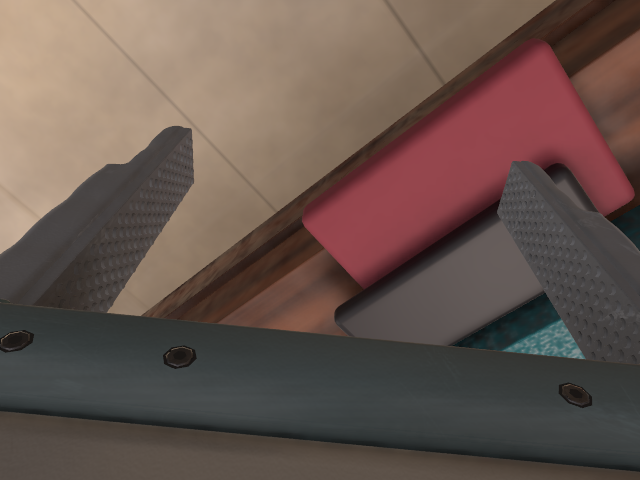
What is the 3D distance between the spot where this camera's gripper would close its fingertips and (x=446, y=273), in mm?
215

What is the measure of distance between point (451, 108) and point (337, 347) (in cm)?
31.3

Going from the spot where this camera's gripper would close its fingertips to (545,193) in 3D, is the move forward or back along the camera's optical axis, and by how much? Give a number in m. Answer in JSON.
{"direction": "back", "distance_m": 0.034}

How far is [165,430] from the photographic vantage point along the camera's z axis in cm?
6.2

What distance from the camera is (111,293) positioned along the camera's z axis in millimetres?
135

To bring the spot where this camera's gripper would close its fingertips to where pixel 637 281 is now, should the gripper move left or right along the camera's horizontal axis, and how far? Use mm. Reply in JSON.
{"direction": "right", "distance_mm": 67}

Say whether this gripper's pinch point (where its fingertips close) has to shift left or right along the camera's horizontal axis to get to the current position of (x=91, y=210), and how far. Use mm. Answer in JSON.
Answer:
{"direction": "left", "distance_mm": 72}

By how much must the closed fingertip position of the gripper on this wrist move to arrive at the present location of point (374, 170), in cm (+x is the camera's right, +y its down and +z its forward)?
(2.9, -2.5, 17.3)

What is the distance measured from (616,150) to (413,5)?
639 millimetres

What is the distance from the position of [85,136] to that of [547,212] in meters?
1.093

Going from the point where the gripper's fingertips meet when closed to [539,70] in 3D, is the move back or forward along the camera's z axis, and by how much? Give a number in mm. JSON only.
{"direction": "forward", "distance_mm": 131}

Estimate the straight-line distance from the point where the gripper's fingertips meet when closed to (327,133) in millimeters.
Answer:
858

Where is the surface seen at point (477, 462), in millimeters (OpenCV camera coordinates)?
(20, 28, 62)

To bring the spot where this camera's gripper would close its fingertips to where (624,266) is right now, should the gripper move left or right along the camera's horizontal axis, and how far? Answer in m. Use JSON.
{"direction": "right", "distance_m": 0.068}

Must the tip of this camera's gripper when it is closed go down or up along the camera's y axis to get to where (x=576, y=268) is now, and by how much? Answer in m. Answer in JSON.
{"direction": "down", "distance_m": 0.036}

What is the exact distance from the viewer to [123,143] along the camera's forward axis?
3.516ft

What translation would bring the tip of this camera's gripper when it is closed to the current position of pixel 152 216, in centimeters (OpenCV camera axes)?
(-6.6, 2.1, -4.6)

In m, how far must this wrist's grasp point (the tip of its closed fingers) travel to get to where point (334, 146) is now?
0.866

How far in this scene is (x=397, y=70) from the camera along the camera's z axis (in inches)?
38.31

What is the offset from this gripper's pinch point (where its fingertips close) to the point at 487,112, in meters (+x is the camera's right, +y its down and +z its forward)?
(0.107, -0.062, 0.146)
